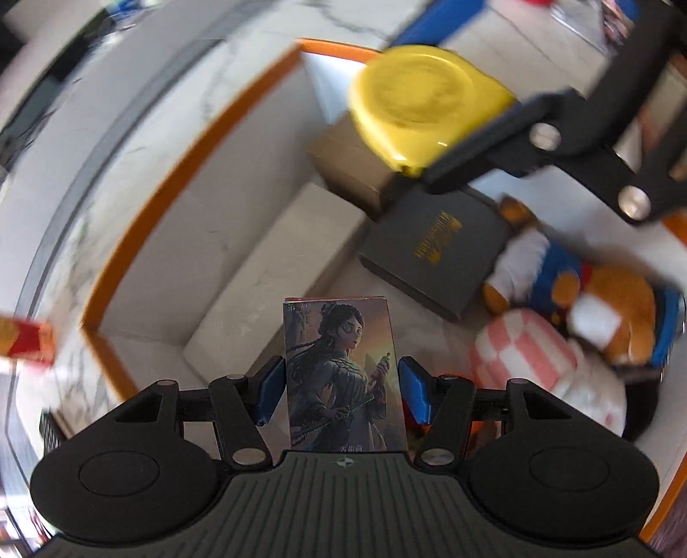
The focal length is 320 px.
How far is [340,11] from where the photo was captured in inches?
12.81

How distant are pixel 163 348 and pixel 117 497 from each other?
0.163m

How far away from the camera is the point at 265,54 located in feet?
1.061

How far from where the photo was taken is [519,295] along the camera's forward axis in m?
0.150

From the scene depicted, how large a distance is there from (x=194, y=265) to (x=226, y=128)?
8.9 centimetres

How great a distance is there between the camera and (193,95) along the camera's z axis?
333 millimetres

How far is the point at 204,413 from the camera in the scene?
0.278 ft

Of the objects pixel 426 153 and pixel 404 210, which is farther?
pixel 404 210

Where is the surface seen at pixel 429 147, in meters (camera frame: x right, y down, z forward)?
(0.027, -0.044, 0.093)

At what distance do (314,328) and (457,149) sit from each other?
9.8 centimetres

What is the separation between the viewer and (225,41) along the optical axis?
36.3 cm

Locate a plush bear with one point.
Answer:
(580, 296)

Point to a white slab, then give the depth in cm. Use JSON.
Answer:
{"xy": [275, 275], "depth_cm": 19.8}

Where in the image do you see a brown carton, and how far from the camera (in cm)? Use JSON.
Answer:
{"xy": [348, 168], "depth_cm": 17.5}

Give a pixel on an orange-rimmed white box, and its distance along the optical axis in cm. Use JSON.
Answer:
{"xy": [206, 129], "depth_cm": 15.1}

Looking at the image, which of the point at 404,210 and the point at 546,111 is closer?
the point at 546,111

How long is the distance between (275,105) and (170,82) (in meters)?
1.378

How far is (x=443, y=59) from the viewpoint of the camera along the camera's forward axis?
90mm

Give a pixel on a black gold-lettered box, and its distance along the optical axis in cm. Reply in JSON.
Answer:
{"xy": [434, 253], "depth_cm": 17.2}

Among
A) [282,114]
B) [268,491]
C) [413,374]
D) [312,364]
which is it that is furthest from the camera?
[282,114]

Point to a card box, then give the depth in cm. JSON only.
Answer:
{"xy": [344, 378], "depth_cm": 13.7}

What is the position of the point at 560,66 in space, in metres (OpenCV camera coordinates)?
(0.244, -0.249, 0.235)

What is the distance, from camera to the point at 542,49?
0.246m
